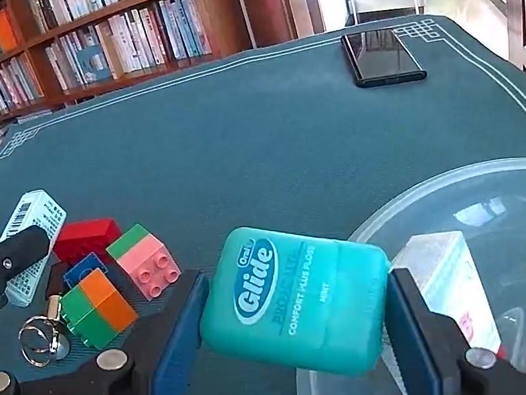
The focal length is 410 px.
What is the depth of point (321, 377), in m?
0.161
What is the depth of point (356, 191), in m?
0.296
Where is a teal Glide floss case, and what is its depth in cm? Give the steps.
Position in the image: (293, 300)
Edges: (210, 288), (384, 314)
Size in pixels = sqrt((384 - 210)**2 + (314 - 288)**2) = 176 px
True size ~ 4.8 cm
Distance = focal length * true size / size in pixels = 410 * 4.8 / 176 = 11.2 cm
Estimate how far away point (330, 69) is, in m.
0.477
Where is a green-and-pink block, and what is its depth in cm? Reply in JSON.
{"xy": [146, 263], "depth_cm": 24.7}
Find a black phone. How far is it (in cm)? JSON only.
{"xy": [383, 59], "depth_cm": 45.0}
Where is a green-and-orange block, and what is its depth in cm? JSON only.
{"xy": [99, 310], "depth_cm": 22.4}
